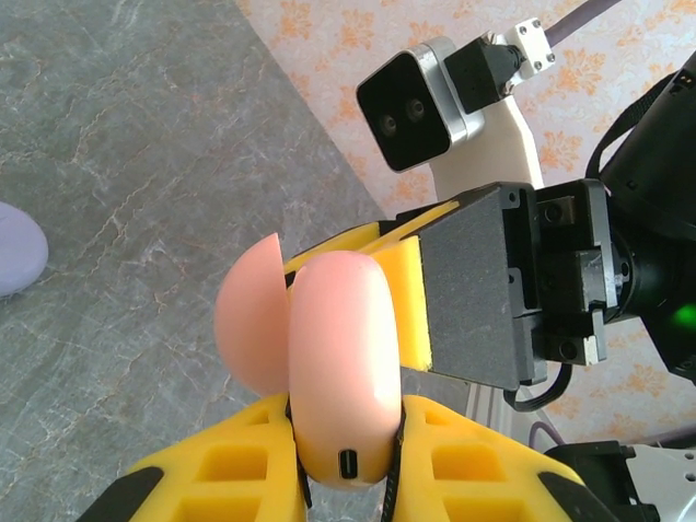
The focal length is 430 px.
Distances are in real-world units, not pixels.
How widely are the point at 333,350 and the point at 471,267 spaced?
0.063 metres

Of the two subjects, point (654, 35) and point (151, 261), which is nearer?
point (151, 261)

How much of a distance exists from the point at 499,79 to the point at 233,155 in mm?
296

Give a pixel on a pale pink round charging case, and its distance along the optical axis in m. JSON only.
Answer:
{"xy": [339, 360], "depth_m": 0.069}

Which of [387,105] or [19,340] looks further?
[19,340]

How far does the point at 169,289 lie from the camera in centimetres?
28.0

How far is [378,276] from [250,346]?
4.1 cm

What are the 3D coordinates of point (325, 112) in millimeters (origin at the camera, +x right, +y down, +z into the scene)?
(-33, -219, 634)

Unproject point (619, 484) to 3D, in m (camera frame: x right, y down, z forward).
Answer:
(0.208, 0.171, 0.328)

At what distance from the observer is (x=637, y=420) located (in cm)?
63.7

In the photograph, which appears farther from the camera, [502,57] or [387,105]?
[387,105]

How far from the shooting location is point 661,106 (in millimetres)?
175

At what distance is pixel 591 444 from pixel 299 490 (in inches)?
15.08

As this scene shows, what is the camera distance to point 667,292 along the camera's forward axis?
0.207m

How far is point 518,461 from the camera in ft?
0.208

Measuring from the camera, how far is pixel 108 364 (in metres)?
0.229

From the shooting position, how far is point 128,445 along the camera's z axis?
8.58 inches

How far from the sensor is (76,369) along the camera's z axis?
0.216m
